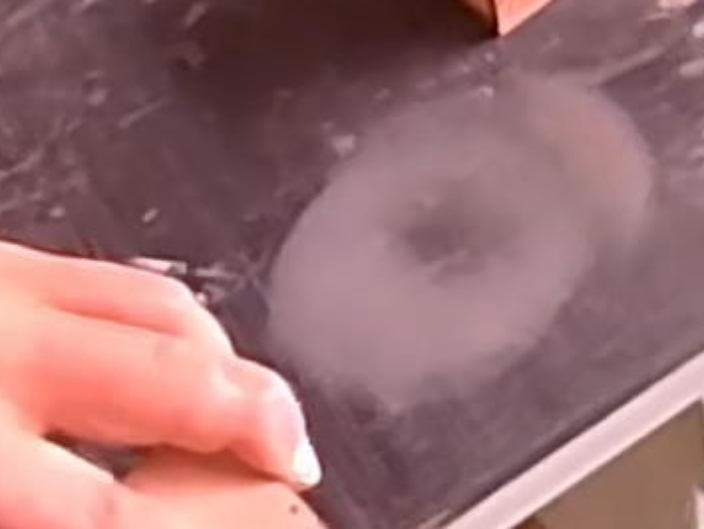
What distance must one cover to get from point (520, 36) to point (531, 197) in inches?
2.37

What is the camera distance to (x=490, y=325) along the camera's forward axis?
439 mm

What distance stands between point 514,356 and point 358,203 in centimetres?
7.0

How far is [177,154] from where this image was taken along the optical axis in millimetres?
485

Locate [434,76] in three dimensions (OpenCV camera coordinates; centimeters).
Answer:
(2.6, -6.0, 48.3)

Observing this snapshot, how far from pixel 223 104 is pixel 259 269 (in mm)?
64

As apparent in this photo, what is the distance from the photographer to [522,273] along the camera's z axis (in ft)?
1.466

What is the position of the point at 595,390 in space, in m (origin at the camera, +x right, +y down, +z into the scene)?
(0.068, 0.036, 0.426)

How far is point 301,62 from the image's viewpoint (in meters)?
0.504

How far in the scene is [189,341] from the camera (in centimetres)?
36.5

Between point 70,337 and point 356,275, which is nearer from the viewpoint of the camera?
point 70,337

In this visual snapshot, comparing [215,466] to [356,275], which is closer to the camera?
[215,466]

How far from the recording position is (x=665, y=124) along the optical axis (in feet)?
1.514

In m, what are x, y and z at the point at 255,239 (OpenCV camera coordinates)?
(-0.029, -0.008, 0.467)

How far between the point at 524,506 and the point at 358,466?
7.7cm

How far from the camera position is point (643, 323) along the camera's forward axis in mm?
434

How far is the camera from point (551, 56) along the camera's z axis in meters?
0.482

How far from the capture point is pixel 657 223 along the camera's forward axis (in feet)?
1.473

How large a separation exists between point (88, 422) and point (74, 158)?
0.491ft

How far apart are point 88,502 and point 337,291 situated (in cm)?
12.9
